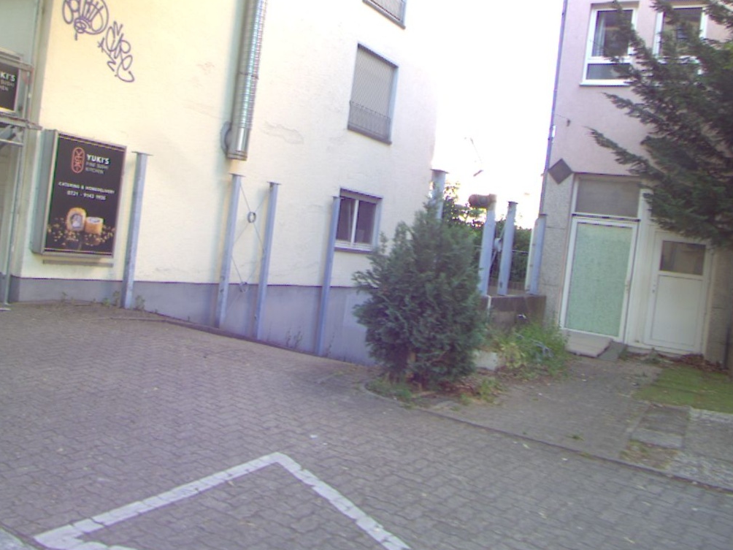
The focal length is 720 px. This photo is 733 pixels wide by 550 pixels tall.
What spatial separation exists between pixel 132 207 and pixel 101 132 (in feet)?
3.81

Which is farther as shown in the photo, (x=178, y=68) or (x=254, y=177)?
(x=254, y=177)

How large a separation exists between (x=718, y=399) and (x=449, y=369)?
410 centimetres

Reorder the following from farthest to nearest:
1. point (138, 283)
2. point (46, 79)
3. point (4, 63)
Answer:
point (138, 283)
point (46, 79)
point (4, 63)

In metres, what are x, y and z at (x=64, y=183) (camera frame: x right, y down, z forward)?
(-4.09, -1.19, 9.51)

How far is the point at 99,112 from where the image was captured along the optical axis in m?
10.2

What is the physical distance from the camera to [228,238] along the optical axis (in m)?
12.6

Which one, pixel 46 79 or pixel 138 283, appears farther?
pixel 138 283

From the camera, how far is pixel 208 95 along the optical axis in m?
12.0

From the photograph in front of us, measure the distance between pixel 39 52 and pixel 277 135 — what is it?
202 inches

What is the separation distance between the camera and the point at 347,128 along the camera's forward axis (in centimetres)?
1580

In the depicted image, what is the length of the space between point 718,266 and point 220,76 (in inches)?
360

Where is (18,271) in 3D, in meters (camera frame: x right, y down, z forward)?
(-4.70, -0.05, 9.48)

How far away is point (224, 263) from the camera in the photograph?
12614mm

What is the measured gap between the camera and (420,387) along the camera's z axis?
24.4 ft

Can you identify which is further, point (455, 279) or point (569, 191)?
point (569, 191)

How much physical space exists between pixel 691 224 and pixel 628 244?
124 inches

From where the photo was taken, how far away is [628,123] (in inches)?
524

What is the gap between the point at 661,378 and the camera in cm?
1064

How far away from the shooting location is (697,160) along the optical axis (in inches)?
481

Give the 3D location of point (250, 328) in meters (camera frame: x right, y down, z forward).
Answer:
(-2.25, 0.97, 13.73)

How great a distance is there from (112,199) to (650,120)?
8125 millimetres

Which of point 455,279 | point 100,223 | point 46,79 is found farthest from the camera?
point 100,223
